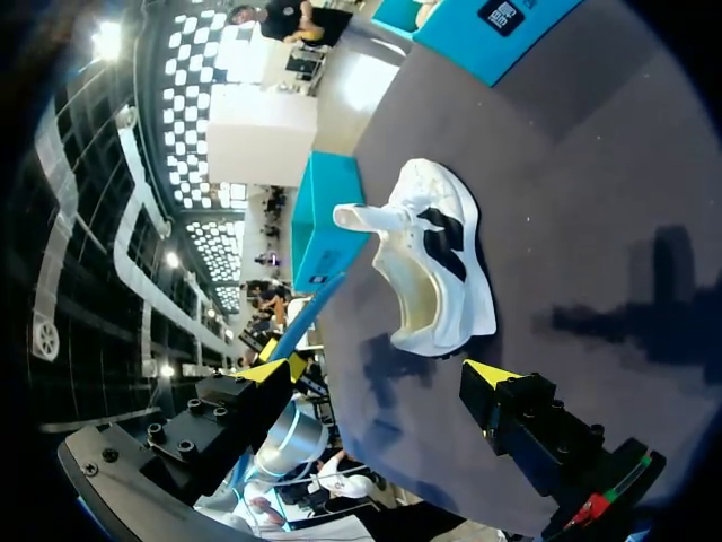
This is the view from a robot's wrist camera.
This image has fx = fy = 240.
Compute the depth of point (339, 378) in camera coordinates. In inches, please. Around 31.7 in
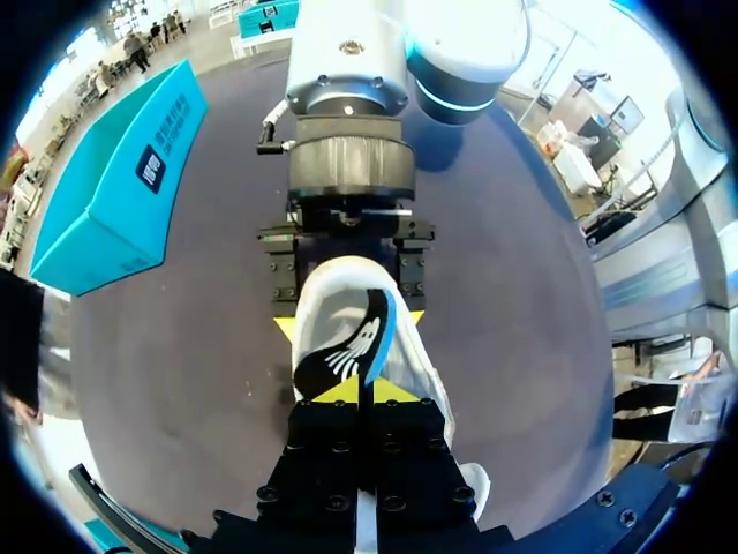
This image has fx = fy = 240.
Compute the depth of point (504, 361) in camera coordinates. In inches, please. Around 9.2 in
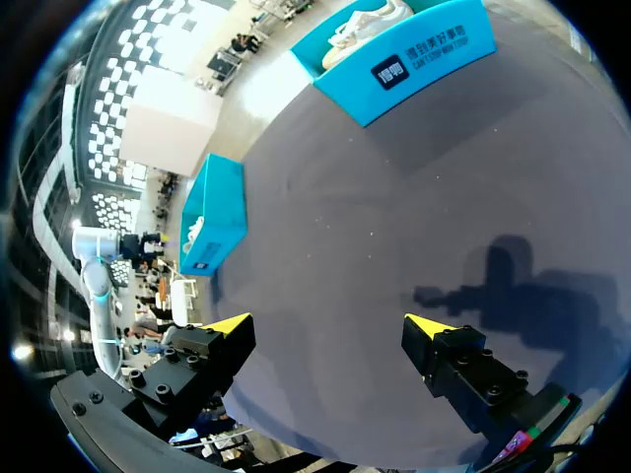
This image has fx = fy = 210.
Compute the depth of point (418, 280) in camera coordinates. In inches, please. Around 10.2 in
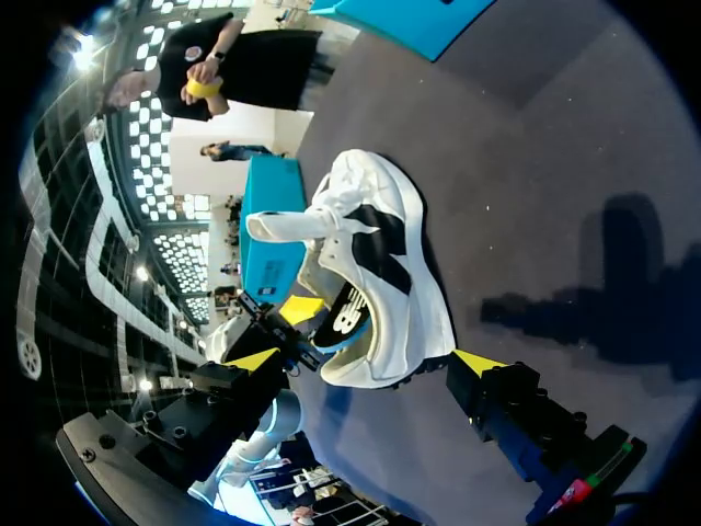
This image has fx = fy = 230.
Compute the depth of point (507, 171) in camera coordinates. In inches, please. Around 6.1 in
